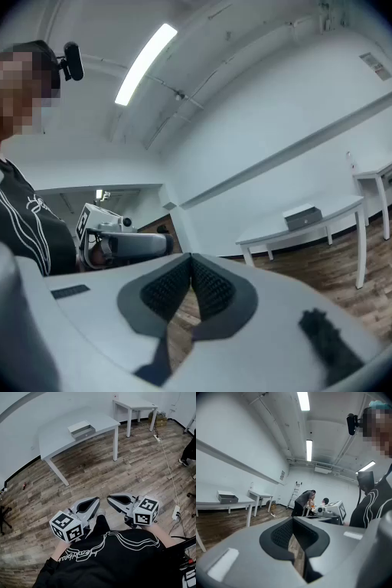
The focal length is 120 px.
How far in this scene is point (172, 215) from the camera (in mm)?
2755

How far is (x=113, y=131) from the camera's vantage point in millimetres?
1792

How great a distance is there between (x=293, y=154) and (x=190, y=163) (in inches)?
70.16

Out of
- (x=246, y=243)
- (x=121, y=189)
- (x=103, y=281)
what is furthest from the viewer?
(x=121, y=189)

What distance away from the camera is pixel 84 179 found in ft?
4.771

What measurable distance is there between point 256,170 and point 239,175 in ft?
0.968

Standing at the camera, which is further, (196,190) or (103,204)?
(103,204)

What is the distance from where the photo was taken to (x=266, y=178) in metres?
1.576

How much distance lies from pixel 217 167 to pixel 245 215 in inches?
36.55

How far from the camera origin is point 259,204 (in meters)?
1.673

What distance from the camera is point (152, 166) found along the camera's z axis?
255.8 centimetres

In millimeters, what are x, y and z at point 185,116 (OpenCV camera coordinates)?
(-214, -1618, 2051)

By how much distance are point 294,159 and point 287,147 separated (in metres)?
0.219

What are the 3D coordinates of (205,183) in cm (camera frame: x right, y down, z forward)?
(17.7, -23.2, 210.9)

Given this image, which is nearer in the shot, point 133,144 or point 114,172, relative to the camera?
point 114,172

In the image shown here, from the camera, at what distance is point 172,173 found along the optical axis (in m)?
2.645

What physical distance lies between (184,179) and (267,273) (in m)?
2.422

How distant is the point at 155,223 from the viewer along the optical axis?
3509mm

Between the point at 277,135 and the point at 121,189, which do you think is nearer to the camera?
the point at 277,135

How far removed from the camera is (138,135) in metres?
2.299

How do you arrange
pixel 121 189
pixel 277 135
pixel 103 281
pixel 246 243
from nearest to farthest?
pixel 103 281 → pixel 246 243 → pixel 277 135 → pixel 121 189

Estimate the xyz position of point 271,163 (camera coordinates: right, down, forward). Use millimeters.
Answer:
(1109, -474, 1502)

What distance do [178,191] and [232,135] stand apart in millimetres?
1591
